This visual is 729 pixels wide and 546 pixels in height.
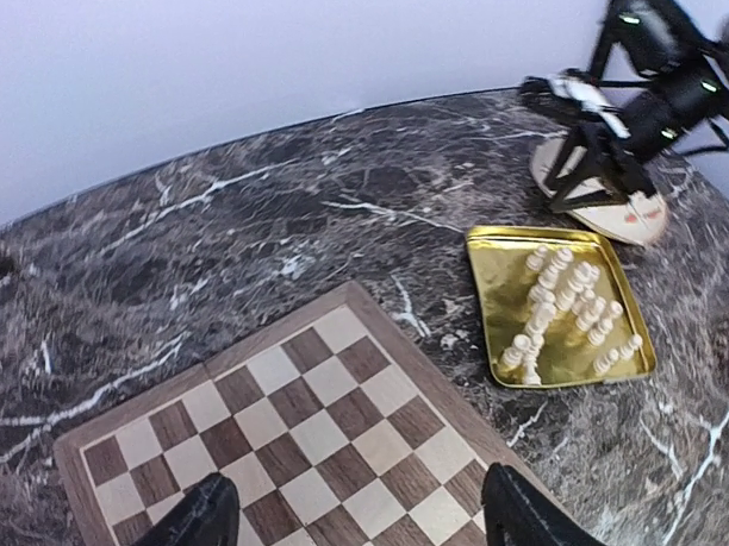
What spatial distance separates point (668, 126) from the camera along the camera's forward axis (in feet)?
0.865

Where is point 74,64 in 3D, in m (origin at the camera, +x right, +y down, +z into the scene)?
(-0.344, -0.251, 0.358)

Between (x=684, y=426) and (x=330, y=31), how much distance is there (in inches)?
24.11

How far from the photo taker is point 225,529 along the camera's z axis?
75mm

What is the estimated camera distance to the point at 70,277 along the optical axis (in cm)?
36.8

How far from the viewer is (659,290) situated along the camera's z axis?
0.376 meters

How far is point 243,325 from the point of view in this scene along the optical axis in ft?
1.126

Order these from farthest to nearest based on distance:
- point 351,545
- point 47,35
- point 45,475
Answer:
point 47,35, point 45,475, point 351,545

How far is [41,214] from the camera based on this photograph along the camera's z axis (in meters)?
0.431

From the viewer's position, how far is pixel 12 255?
387mm

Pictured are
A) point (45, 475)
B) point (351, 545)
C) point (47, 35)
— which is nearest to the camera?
point (351, 545)

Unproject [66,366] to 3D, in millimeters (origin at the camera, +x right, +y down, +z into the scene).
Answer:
(-278, 88, 304)

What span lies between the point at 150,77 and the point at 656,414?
66.0 centimetres

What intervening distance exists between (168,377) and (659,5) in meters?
0.510

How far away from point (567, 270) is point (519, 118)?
1.014 ft

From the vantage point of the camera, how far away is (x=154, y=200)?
0.444 metres

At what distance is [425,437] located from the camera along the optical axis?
0.858 feet

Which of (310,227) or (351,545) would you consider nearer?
(351,545)

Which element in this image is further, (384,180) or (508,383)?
(384,180)

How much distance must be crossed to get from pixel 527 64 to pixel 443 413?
2.223ft

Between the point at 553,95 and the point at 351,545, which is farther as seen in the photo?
the point at 553,95

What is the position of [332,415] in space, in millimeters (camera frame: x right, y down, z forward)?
(-21, 98, 270)

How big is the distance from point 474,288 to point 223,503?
1.075 ft
